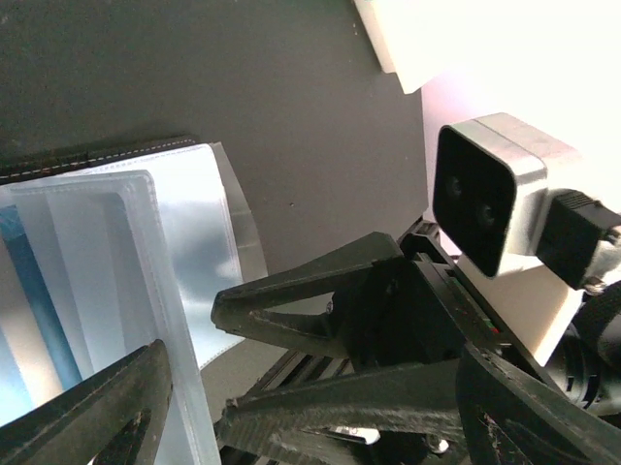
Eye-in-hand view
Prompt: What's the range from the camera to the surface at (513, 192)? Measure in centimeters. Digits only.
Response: 10.5

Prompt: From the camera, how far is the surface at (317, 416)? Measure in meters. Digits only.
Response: 0.106

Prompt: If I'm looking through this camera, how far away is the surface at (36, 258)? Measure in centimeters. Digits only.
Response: 10.9

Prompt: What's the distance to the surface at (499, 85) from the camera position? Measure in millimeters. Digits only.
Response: 584

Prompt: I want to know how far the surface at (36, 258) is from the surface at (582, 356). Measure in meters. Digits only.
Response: 0.205

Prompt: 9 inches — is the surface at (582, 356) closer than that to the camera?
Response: Yes

